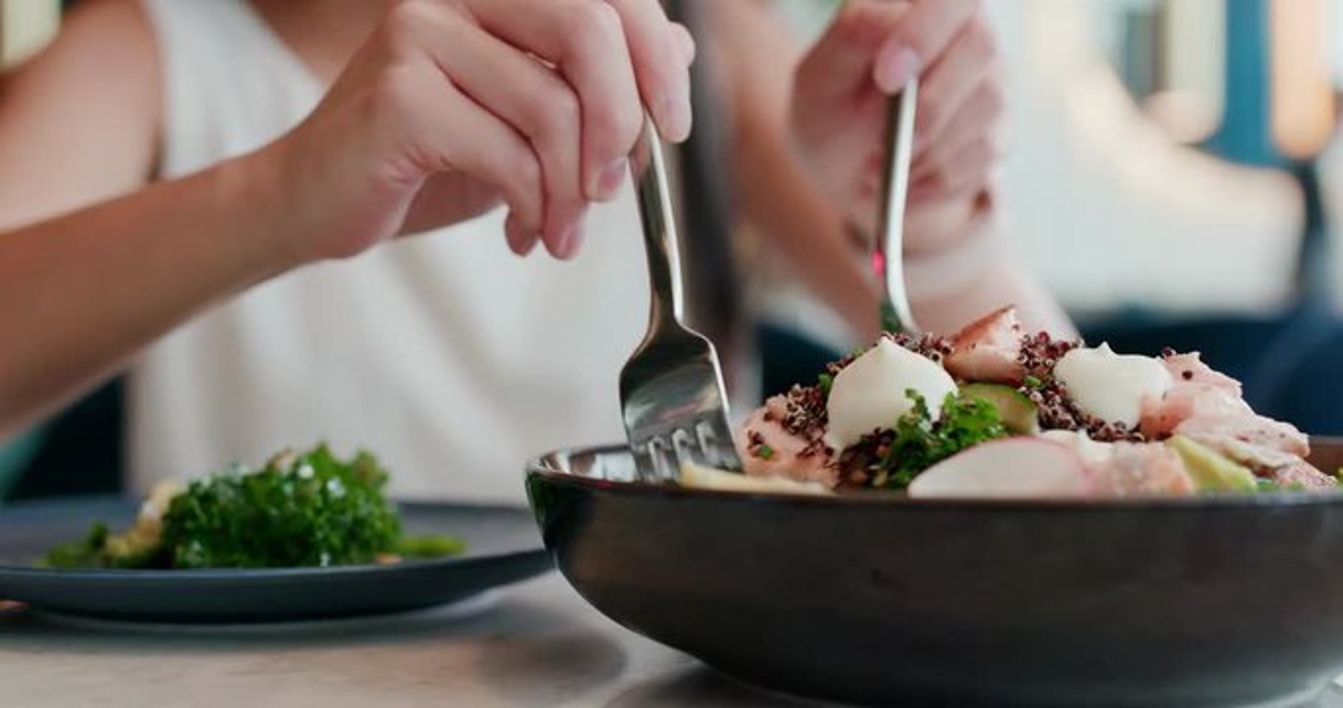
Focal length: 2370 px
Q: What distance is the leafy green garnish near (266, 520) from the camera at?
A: 70.2 cm
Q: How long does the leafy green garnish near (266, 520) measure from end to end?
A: 12.3 cm
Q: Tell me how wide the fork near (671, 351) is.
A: 2.3 cm
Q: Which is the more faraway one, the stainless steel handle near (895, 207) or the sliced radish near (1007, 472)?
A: the stainless steel handle
